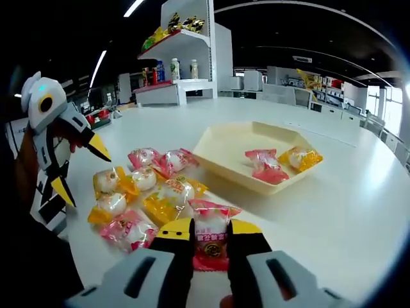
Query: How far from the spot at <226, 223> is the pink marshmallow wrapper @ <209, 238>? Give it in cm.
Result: That's roughly 1.8 centimetres.
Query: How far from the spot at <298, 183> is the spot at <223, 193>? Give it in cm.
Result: That's roughly 10.8 centimetres.
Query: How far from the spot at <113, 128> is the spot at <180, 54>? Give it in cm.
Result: That's roughly 86.6 centimetres.
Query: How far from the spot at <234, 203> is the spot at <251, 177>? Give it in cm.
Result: That's roughly 3.7 centimetres.
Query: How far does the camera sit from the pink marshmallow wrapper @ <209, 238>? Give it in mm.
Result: Approximately 86 millimetres.
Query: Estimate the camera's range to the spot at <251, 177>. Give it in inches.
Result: It's about 5.0 inches away.
